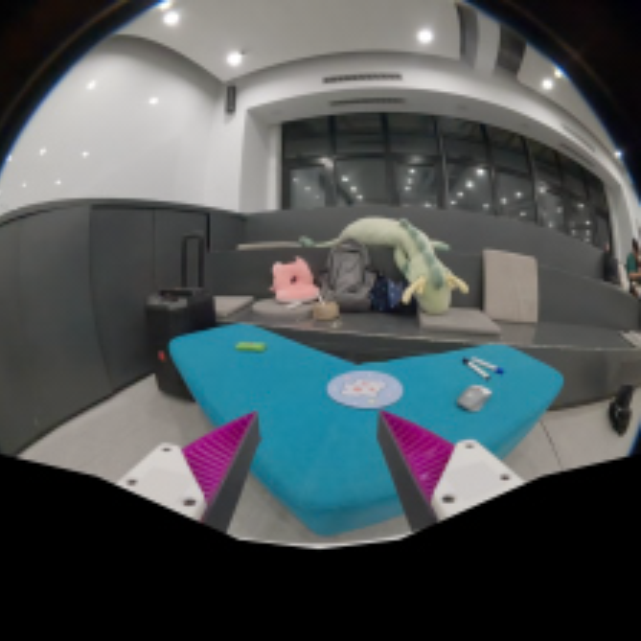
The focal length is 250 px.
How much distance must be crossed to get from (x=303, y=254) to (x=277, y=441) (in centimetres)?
148.0

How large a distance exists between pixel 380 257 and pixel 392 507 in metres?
1.486

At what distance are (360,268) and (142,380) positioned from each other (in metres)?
1.628

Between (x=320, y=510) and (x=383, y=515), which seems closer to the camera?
(x=320, y=510)

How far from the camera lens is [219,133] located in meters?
2.129

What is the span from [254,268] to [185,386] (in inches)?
41.87

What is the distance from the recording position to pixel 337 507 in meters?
0.317

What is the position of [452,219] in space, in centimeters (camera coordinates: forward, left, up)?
(186.8, -116.4, 88.6)

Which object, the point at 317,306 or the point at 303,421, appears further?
the point at 317,306

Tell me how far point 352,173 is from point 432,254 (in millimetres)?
2132

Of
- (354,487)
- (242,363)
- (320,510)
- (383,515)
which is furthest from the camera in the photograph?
(242,363)

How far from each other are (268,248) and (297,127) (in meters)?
2.347

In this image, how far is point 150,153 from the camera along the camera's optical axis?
62.35 inches

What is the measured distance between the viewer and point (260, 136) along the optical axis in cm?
242.8

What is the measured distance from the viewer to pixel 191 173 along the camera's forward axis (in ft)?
7.348

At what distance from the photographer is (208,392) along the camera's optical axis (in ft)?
2.014

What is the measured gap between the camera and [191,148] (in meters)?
2.084

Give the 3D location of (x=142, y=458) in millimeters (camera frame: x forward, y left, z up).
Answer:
(713, 739, -573)

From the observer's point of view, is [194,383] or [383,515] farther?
[194,383]

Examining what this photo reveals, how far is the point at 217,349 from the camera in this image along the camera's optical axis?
0.910m

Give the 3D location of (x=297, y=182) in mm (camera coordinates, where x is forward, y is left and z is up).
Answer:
(2992, 304, 1838)

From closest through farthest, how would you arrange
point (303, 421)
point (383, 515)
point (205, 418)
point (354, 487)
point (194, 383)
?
point (354, 487) < point (383, 515) < point (303, 421) < point (194, 383) < point (205, 418)

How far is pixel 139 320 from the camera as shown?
50.89 inches
